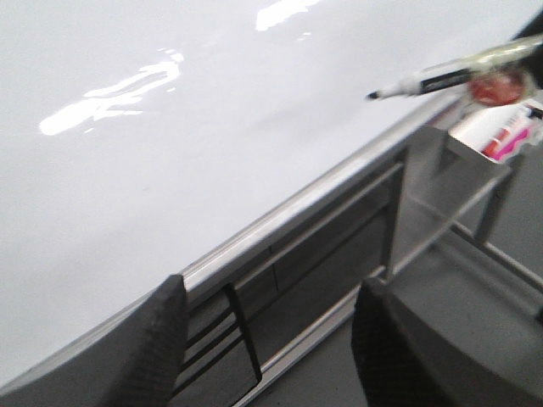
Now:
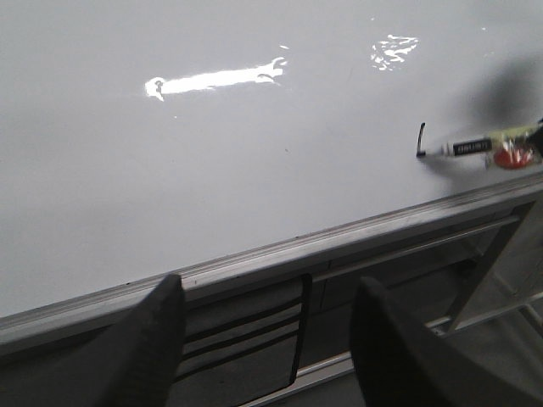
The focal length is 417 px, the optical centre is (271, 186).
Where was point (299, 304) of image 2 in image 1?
[232, 313]
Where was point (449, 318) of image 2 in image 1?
[383, 267]
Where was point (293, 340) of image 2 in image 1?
[241, 345]
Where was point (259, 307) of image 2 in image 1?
[192, 331]
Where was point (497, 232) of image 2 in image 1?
[392, 181]
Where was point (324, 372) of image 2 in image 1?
[288, 357]
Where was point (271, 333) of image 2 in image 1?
[216, 348]
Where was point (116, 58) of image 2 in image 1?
out of view
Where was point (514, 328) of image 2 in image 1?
[452, 247]
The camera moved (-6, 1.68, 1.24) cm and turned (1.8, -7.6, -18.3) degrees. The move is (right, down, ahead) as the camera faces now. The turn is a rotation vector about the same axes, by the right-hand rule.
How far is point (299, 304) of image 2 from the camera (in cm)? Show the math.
Same point in image 1: (232, 313)
Lens distortion: small
Without the rotation = (232, 313) rotated by (-1.8, 7.6, 18.3) degrees = (246, 316)
Parallax in x = 246 - 299 = -53 px
Pixels from centre = 246 - 271 = -25 px
Depth = (focal length × move right - pixels from centre × move ahead) / parallax = (417 × (-6) - (-25) × 1.24) / (-53) = (-2502 - (-31)) / (-53) = -2471 / (-53) = 46.6 cm
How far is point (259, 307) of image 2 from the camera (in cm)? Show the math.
Same point in image 1: (192, 331)
Lens distortion: small
Without the rotation = (192, 331) rotated by (-1.8, 7.6, 18.3) degrees = (204, 319)
Parallax in x = 204 - 259 = -55 px
Pixels from centre = 204 - 271 = -67 px
Depth = (focal length × move right - pixels from centre × move ahead) / parallax = (417 × (-6) - (-67) × 1.24) / (-55) = (-2502 - (-83.08)) / (-55) = -2418.92 / (-55) = 44.0 cm
